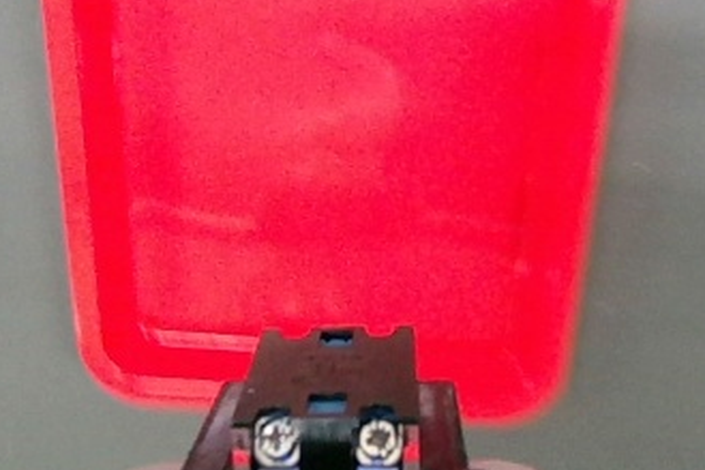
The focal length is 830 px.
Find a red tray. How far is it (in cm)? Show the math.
Pixel: (343, 56)
Endpoints: (50, 72), (609, 101)
Span in pixels = √((609 - 50)² + (101 - 72)²) = 560 px
Actual span ≈ 26.8 cm
Depth = focal length × actual span / span in pixels = 830 × 26.8 / 560 = 39.7 cm
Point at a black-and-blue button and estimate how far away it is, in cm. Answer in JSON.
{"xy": [326, 434], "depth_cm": 12.0}
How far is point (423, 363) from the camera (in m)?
0.476
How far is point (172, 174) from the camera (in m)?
0.439
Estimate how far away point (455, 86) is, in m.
0.418
